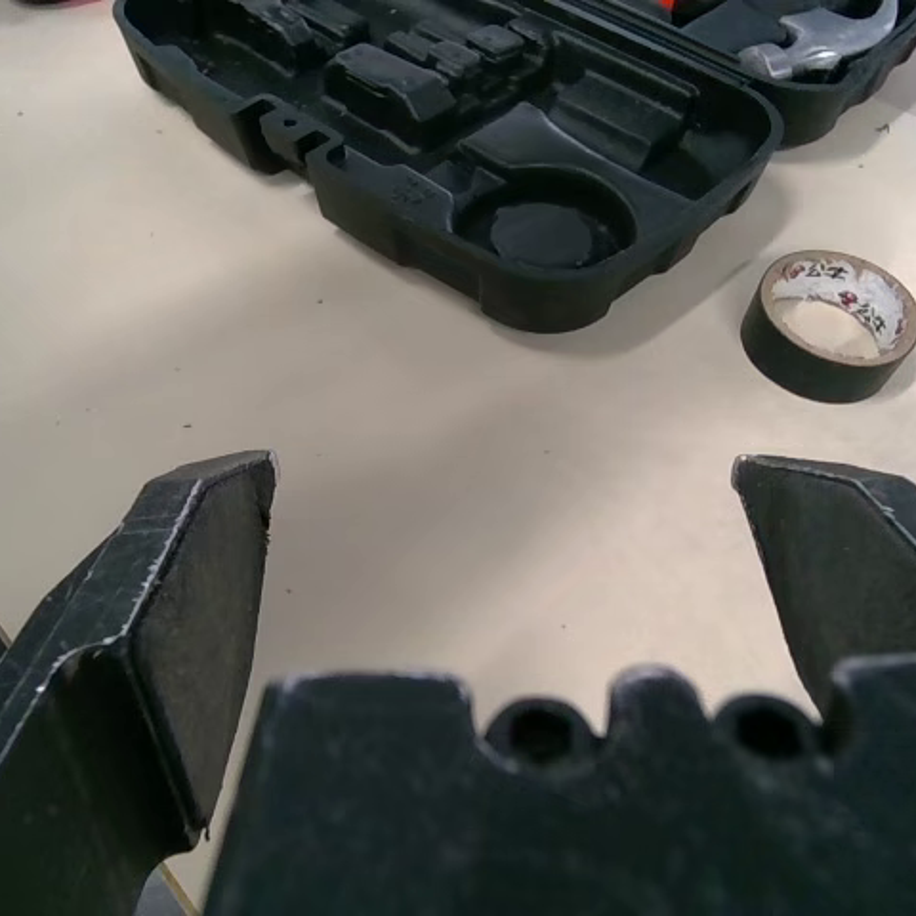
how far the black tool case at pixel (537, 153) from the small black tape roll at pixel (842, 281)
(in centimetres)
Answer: Around 11.0 cm.
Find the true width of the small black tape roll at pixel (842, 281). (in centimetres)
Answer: Around 4.6 cm.
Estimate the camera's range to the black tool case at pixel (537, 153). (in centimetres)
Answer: Around 26.2 cm.
